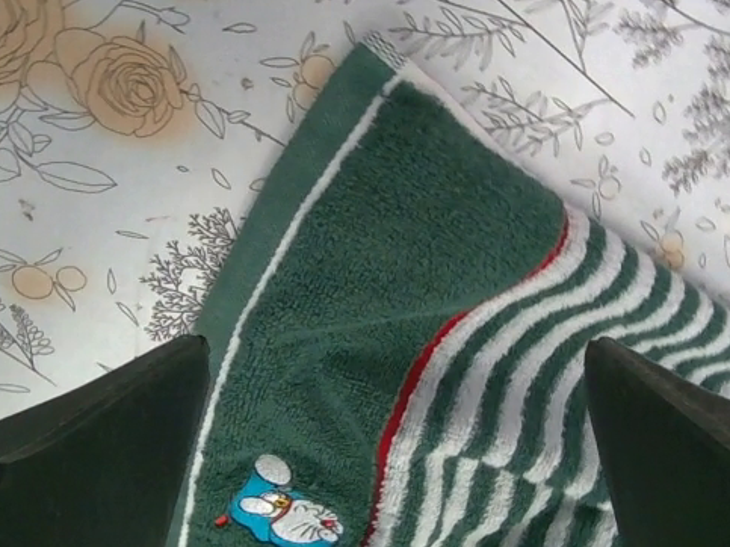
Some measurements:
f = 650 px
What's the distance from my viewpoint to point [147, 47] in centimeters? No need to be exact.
18 cm
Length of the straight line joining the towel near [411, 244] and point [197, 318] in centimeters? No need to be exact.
7 cm
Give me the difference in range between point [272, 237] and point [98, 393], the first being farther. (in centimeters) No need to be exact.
9 cm
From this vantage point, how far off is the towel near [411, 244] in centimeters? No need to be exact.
20 cm
